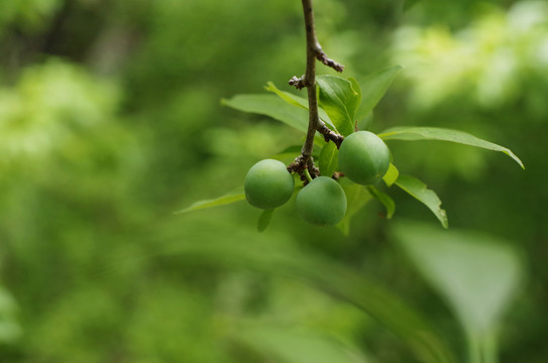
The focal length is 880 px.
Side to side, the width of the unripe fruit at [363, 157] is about 2.1 centimeters.
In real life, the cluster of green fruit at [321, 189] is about 6.2 centimeters long.
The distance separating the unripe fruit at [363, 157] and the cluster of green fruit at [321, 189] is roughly 2.8 centimeters.
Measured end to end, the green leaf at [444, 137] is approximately 5.8 centimeters.
